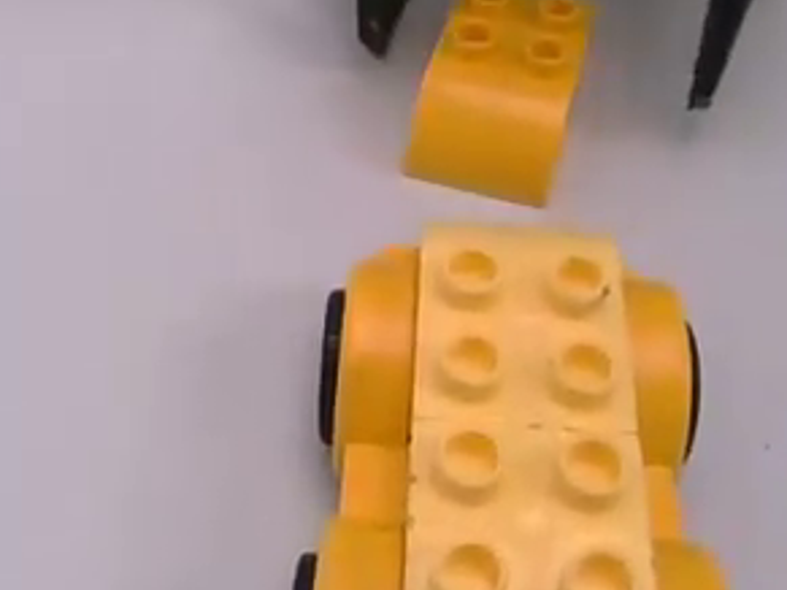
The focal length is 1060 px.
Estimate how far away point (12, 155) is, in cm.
23.2
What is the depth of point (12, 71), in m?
0.25
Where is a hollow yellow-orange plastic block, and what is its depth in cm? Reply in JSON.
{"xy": [509, 55], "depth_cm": 22.9}
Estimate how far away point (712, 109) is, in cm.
25.4
